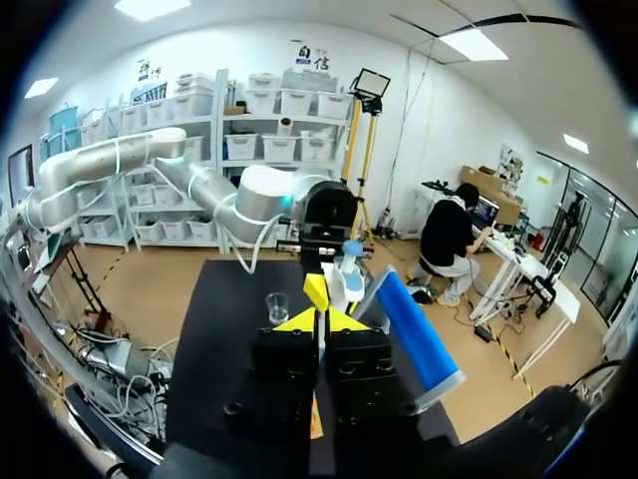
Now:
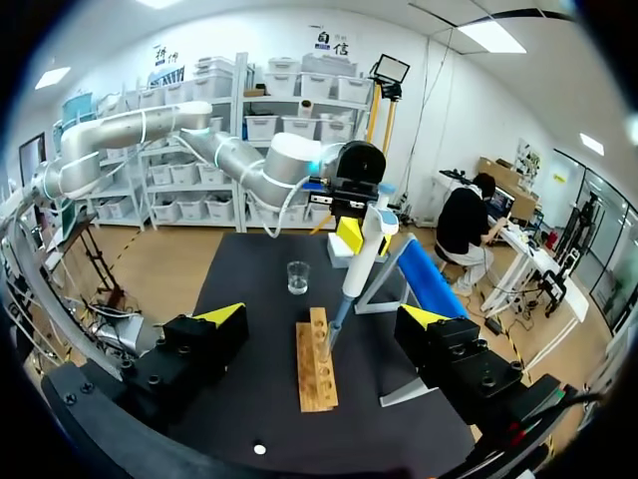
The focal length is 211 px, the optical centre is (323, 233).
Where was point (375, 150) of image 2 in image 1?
[345, 192]
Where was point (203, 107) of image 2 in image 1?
[177, 134]
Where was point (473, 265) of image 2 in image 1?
[459, 276]
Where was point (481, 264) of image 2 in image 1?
[468, 275]
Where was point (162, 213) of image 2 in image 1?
[146, 233]
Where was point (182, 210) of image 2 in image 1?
[165, 230]
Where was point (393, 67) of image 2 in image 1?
[373, 81]
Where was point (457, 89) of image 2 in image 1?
[438, 99]
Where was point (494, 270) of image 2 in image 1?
[482, 279]
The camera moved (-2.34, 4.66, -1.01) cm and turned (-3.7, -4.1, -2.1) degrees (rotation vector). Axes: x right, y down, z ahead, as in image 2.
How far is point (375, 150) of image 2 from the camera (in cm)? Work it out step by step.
Match in image 1: (345, 192)
Lens distortion: too large to triangulate
Depth by eye ≈ 26.5 cm
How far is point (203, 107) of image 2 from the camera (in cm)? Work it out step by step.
Match in image 1: (177, 134)
Lens distortion: too large to triangulate
Depth by eye ≈ 47.4 cm
